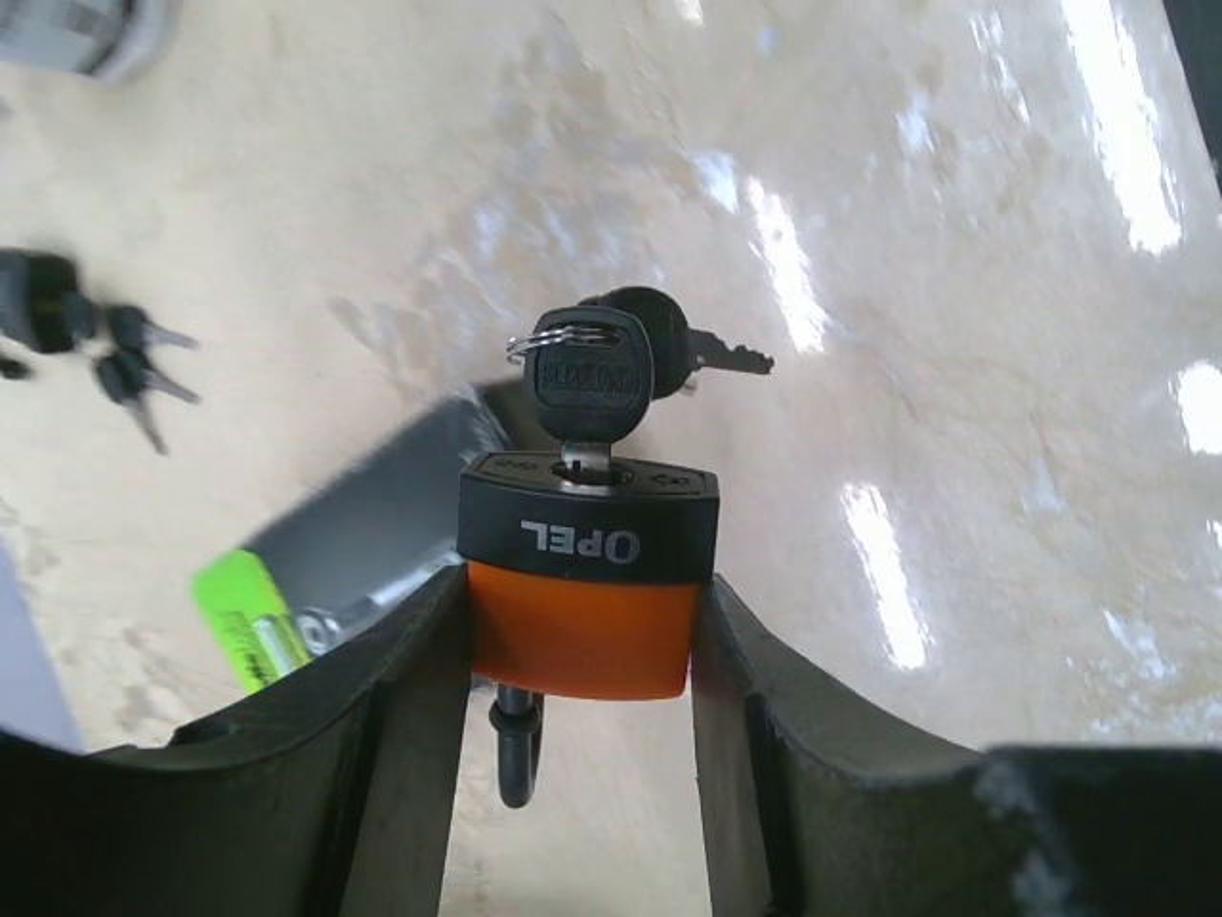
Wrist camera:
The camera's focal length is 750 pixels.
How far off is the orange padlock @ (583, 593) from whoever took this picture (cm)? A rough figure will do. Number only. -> 13
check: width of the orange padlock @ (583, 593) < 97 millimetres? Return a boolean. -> true
